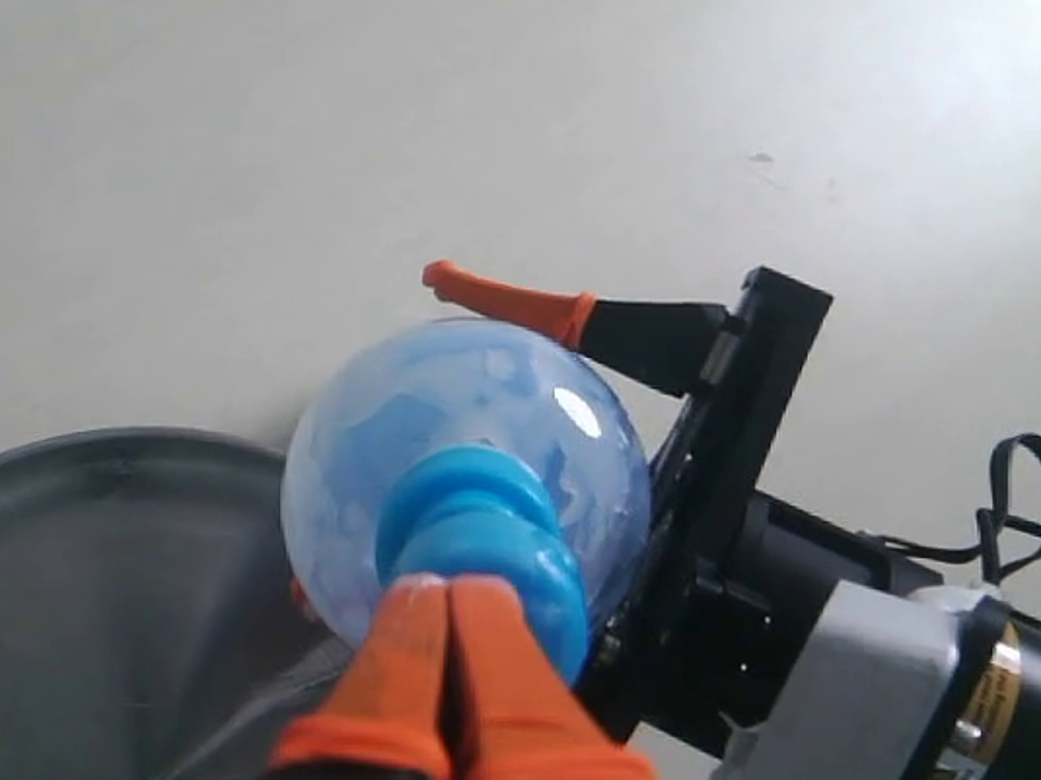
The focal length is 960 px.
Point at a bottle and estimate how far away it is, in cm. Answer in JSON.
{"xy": [495, 479], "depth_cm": 15.0}
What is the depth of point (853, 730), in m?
0.16
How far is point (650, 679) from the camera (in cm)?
22.2
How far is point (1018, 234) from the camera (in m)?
0.50
